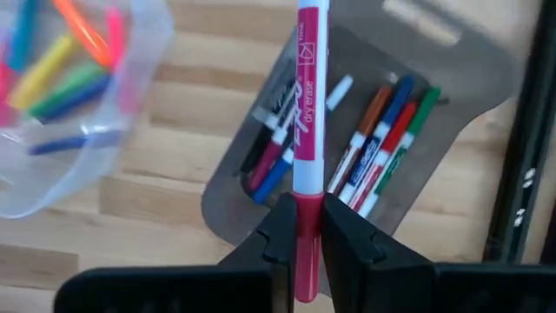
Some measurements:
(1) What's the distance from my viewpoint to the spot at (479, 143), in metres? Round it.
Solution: 0.26 metres.
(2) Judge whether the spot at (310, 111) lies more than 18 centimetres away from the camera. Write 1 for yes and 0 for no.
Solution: 0
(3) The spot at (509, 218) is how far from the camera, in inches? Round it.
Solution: 10 inches.
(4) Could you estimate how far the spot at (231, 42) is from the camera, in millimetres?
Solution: 249 millimetres.
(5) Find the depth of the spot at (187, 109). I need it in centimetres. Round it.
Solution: 26 centimetres.
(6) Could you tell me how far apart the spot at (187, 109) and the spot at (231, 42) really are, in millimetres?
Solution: 72 millimetres.
